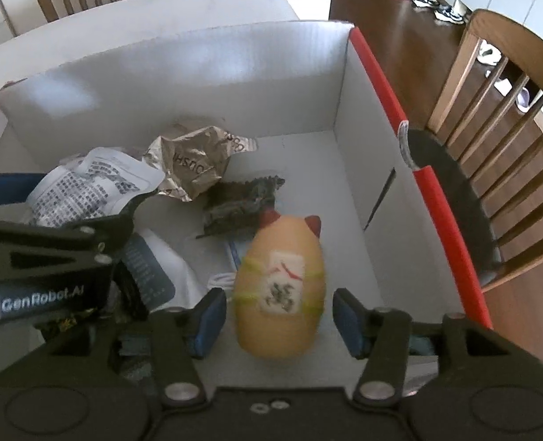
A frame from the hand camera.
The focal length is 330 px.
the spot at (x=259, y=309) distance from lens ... 14.5 cm
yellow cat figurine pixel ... (x=279, y=288)
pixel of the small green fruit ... can't see any small green fruit
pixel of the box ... (x=199, y=58)
